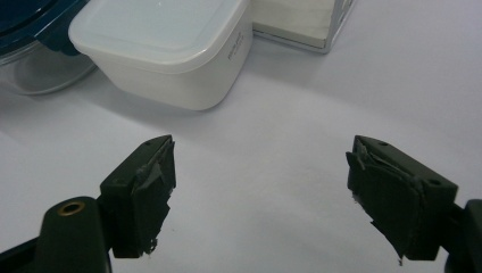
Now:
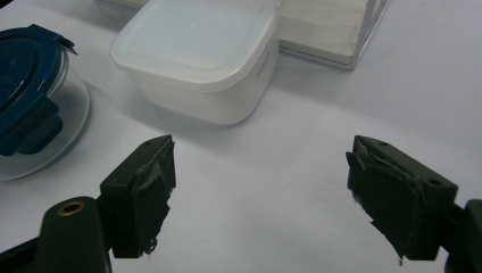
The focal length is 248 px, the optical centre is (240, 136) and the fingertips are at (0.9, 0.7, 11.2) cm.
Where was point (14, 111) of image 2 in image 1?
out of view
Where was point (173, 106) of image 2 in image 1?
[141, 91]
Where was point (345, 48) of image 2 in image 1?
[318, 31]
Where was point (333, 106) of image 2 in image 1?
[308, 90]
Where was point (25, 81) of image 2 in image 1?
out of view
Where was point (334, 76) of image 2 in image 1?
[308, 60]
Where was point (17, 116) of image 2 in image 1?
out of view
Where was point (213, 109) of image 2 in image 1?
[182, 93]
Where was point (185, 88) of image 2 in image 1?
[150, 70]
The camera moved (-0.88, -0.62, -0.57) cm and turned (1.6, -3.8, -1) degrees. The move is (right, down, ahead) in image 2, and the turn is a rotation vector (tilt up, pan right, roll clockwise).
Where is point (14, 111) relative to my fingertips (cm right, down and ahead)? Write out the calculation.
Same point in image 1: out of view, so can't triangulate
Estimated depth ~ 17.6 cm
Right of the camera ~ -16.2 cm
Down from the camera ~ -1.8 cm
Offset = (right, down, depth) - fingertips = (-16.2, -1.8, 17.6) - (0.9, 0.7, 11.2) = (-17.1, -2.5, 6.4) cm
Between the fingers? no
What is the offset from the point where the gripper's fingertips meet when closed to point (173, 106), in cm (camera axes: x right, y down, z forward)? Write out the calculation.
Same point in image 1: (141, 91)
Lens distortion: small
With the camera's turn undone = (141, 91) rotated by (-1.6, 3.8, 1) degrees = (161, 98)
Shift in x = 161 - 173 = -12 px
Pixels from centre = 161 - 240 = -79 px
Depth = (focal length * move right - pixels from centre * move ahead) / shift = (248 * (-0.88) - (-79) * (-0.57)) / (-12) = (-218.24 - 45.03) / (-12) = -263.27 / (-12) = 21.9 cm
Right of the camera = (x - centre x) * depth / focal length = (173 - 240) * 21.9 / 248 = -5.9 cm
Down from the camera = (y - centre y) * depth / focal length = (106 - 136) * 21.9 / 248 = -2.6 cm
Offset = (right, down, depth) - fingertips = (-5.9, -2.6, 21.9) - (0.9, 0.7, 11.2) = (-6.8, -3.3, 10.7) cm
Between the fingers? no
